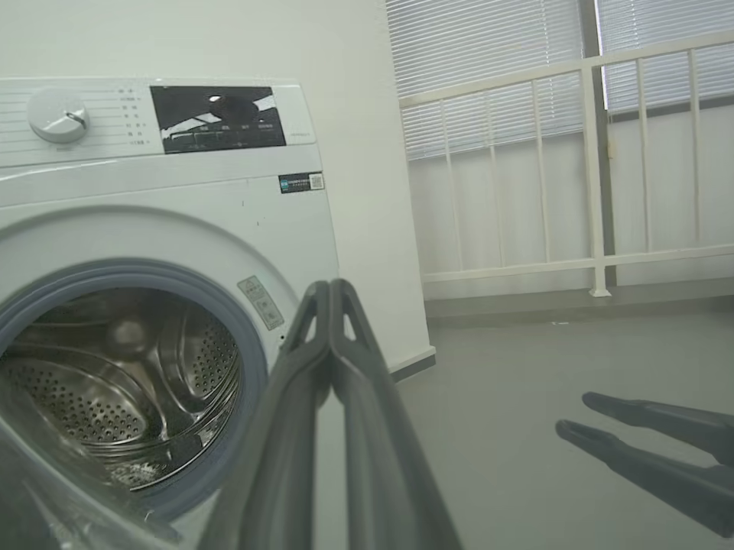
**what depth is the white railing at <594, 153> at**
167.7 centimetres

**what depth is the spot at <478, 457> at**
93.1 centimetres

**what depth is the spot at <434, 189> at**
185.4 centimetres

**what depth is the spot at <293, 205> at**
50.3 centimetres

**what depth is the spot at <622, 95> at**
157.9 centimetres

